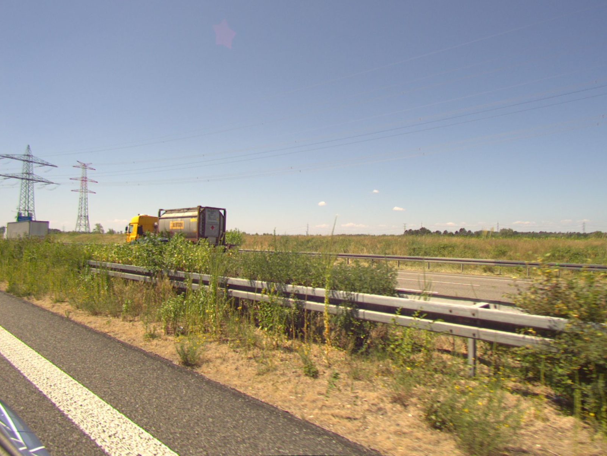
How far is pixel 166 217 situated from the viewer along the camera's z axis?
3489 cm

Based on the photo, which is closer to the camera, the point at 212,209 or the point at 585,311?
the point at 585,311

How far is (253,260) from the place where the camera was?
19.0 feet

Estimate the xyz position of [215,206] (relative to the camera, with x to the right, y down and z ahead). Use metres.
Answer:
(-6.29, -1.51, 27.16)

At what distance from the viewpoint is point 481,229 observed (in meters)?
25.9

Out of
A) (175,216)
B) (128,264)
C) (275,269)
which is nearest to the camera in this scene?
(275,269)

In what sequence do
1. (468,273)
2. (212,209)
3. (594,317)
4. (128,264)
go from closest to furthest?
1. (594,317)
2. (128,264)
3. (468,273)
4. (212,209)

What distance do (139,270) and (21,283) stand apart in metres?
4.22

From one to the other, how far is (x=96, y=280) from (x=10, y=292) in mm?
1874

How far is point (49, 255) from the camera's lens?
12.0 meters

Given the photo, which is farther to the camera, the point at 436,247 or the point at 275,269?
the point at 436,247

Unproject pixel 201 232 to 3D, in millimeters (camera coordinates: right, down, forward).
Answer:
(-7496, 338, 27777)

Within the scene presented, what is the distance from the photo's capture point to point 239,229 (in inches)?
1128

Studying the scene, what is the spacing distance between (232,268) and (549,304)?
17.5ft

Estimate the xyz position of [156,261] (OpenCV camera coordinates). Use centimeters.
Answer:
(-277, 60, 715)

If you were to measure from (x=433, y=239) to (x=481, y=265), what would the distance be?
8170 millimetres

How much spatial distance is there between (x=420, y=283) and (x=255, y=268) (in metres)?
3.10

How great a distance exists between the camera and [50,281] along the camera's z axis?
987cm

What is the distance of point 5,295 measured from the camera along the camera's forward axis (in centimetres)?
930

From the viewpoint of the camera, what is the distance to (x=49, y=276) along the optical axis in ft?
32.2

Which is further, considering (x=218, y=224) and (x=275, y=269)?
(x=218, y=224)

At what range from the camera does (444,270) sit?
23642 millimetres

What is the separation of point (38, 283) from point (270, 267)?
8.01 metres
